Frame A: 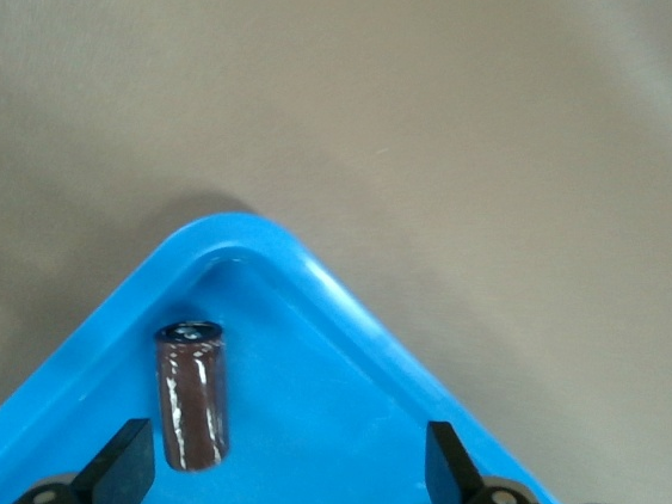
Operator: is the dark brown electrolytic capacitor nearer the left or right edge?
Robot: Left.
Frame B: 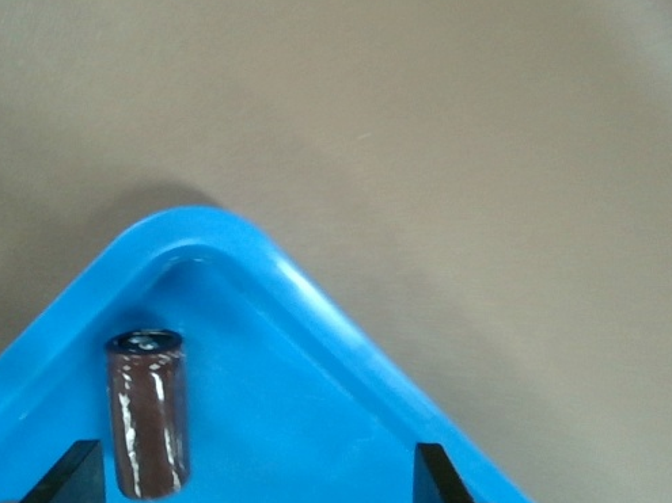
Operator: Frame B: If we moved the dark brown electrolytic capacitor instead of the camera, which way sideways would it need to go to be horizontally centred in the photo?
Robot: Right.
